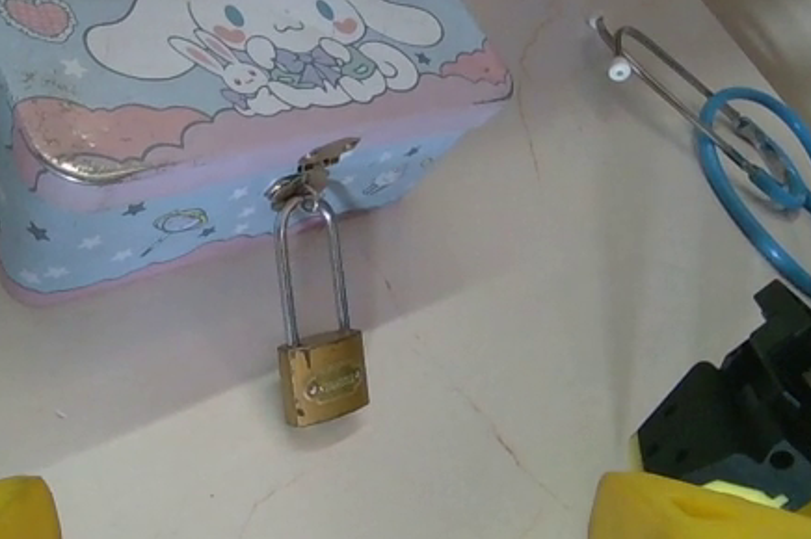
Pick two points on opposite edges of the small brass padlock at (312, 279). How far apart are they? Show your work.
Real size ~ 7.2 cm
Opposite edges: (303, 196), (328, 419)
Size in pixels = sqrt((328 - 303)**2 + (419 - 196)**2) = 224 px
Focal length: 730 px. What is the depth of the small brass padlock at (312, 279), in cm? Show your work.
Distance = focal length * real size / size in pixels = 730 * 7.2 / 224 = 23.5 cm
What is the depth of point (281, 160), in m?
0.206
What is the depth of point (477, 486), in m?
0.261
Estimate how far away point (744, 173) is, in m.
0.464
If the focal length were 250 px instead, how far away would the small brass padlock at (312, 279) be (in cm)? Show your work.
Distance = focal length * real size / size in pixels = 250 * 7.2 / 224 = 8.0 cm
